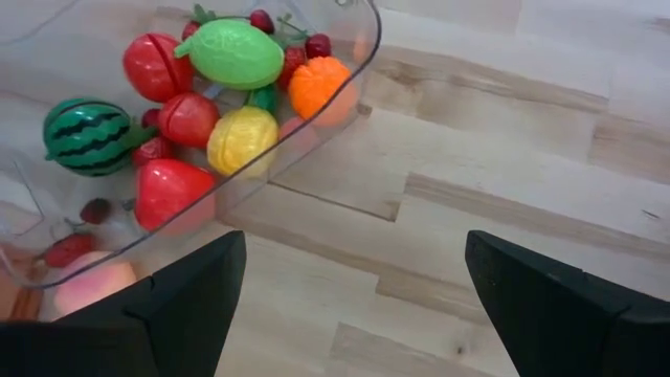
In this photo, which edge of the yellow fruit @ (x=243, y=140) faces toward the striped watermelon @ (x=86, y=136): right or left?
left

A horizontal line sweeps up the photo from the bottom edge. Which of the green lemon @ (x=236, y=52) or the yellow fruit @ (x=243, y=140) does it touch first?
the yellow fruit

Starting a slow upward pan at the bottom of the picture, which would a viewer see before the other: the striped watermelon @ (x=86, y=136) or the green lemon @ (x=236, y=52)?
the striped watermelon

Which way, rightward or leftward in the camera's view, must the yellow fruit @ (x=243, y=140) be slid to knock into the striped watermelon @ (x=86, y=136)?
leftward

